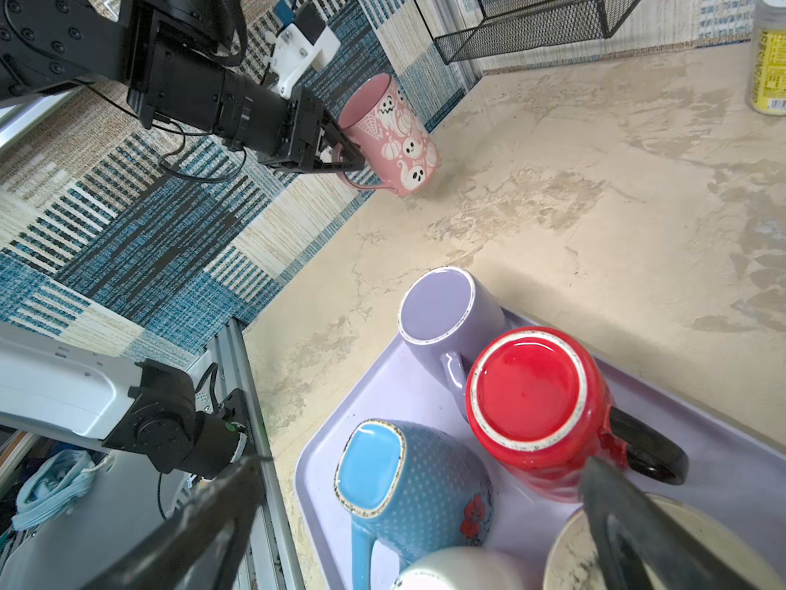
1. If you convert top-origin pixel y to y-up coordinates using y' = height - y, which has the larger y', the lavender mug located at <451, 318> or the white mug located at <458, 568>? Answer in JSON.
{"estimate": "the lavender mug"}
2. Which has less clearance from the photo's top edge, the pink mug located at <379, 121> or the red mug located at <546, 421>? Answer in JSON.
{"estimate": "the pink mug"}
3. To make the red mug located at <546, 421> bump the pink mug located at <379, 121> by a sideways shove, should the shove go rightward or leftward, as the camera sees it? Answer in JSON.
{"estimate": "leftward"}
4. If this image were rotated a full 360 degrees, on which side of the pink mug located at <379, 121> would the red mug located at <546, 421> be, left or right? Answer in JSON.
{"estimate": "right"}
